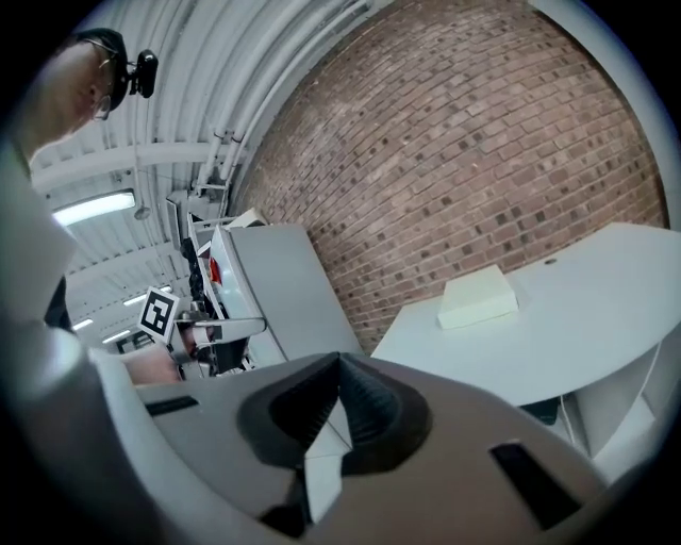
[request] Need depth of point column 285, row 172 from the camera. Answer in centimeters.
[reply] Approximately 112.3 centimeters
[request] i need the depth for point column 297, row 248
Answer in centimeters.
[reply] Approximately 96.2 centimeters
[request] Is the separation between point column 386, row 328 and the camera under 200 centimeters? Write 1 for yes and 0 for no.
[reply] 1
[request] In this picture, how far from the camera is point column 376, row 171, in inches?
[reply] Approximately 29.4 inches
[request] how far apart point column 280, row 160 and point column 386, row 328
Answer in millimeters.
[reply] Approximately 1524 millimeters
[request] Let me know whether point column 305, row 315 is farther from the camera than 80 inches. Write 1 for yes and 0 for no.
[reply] 0
